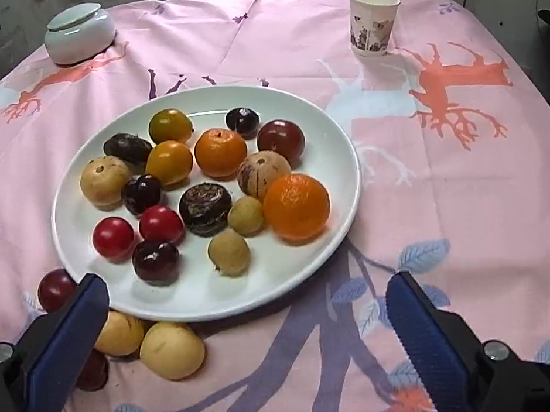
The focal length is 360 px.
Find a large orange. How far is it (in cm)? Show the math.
Position in the image: (294, 200)
Edges: (281, 237), (311, 176)
Size in the image = √((311 − 281)² + (237 − 176)²) = 68 px
Real size ≈ 4.7 cm
Distance from the camera = focal length × real size ÷ size in the image = 360 × 4.7 ÷ 68 = 24.9 cm
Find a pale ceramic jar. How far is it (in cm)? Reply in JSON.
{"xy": [79, 31], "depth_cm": 54.7}
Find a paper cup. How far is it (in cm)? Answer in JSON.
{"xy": [372, 7], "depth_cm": 40.7}
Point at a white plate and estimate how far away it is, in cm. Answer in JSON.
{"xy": [200, 295], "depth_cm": 23.5}
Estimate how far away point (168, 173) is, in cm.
29.9
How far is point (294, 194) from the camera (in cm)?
23.9
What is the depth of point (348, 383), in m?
0.186
